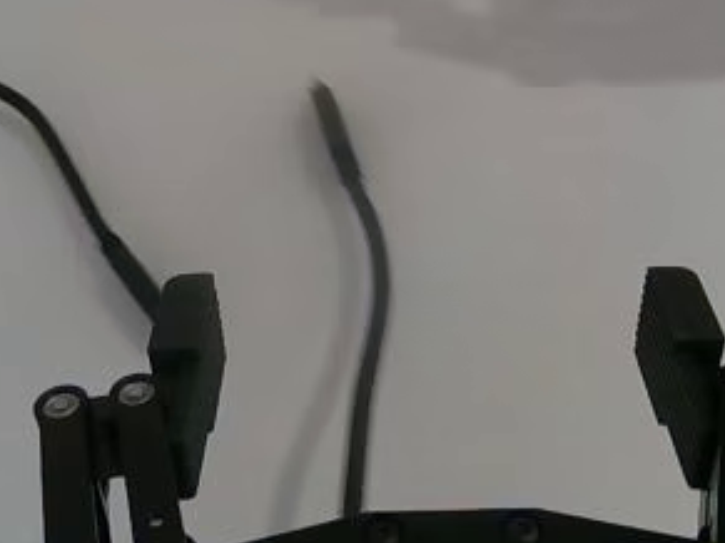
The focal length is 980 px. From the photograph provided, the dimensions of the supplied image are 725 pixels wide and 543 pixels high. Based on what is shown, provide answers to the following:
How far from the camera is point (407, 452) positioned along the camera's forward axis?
0.747ft

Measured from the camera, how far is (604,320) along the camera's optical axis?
24.4cm

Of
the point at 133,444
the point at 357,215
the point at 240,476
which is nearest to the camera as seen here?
the point at 133,444

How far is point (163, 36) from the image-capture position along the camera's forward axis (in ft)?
1.054

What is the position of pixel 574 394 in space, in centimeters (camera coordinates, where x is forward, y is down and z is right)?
(23.3, 2.9, 5.0)

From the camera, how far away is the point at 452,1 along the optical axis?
12.55 inches

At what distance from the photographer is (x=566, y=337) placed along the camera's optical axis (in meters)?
0.242

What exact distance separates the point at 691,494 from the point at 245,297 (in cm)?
11.8

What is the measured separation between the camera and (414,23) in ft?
1.029

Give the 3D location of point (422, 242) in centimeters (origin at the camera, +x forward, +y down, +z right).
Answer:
(26.2, -0.8, 1.6)

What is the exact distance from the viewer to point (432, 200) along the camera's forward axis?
0.886 feet

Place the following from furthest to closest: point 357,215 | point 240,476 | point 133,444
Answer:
point 357,215
point 240,476
point 133,444

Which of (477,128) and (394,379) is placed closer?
(394,379)

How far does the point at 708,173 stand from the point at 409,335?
9.7 centimetres

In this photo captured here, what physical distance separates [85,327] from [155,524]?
0.415ft

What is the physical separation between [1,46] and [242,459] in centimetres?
17.9

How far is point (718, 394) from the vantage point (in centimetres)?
15.1

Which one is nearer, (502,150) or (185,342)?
(185,342)

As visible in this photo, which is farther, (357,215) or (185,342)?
(357,215)

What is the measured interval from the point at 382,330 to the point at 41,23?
173mm

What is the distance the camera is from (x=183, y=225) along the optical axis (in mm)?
272

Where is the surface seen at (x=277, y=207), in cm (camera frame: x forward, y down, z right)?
(27.4, -1.8, -2.3)
